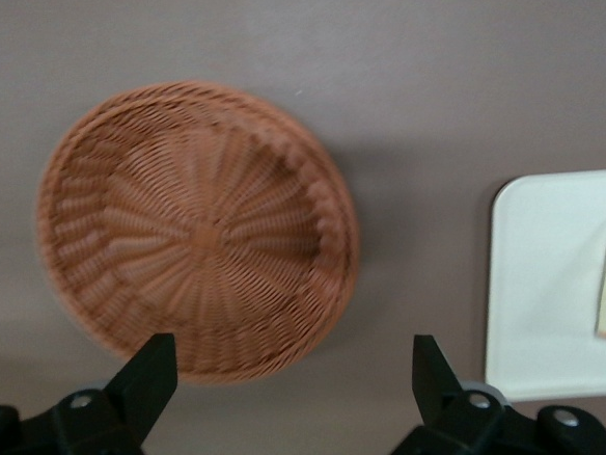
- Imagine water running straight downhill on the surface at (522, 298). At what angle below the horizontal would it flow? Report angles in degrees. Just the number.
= 0
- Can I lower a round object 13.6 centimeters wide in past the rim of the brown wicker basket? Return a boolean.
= True
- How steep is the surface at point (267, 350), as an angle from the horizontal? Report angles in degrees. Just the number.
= 55
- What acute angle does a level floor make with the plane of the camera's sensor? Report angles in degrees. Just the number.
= 19
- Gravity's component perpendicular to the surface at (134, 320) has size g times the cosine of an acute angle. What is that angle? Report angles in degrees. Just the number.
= 49
